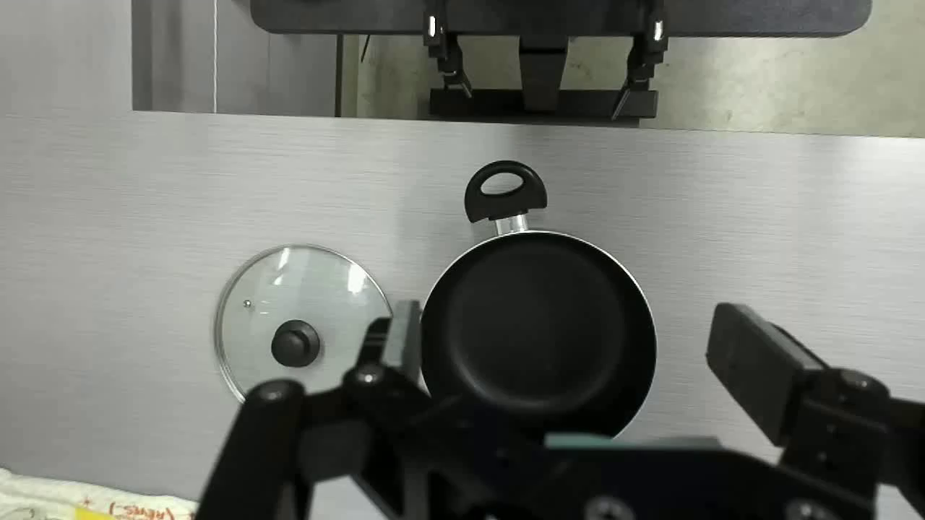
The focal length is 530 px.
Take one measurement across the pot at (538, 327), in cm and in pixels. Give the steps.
True span ≈ 22.7 cm
Edges: (446, 269), (655, 344)
Apparent span = √((655 − 446)² + (344 − 269)²) = 222 px
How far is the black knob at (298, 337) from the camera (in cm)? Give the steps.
True span ≈ 5.5 cm
Edges: (287, 366), (305, 322)
Apparent span = √((305 − 287)² + (366 − 322)²) = 48 px
Depth = focal length × true span ÷ apparent span = 530 × 5.5 ÷ 48 = 60.7 cm
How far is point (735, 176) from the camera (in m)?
0.60
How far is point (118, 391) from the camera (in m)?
0.76
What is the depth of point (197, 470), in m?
0.75
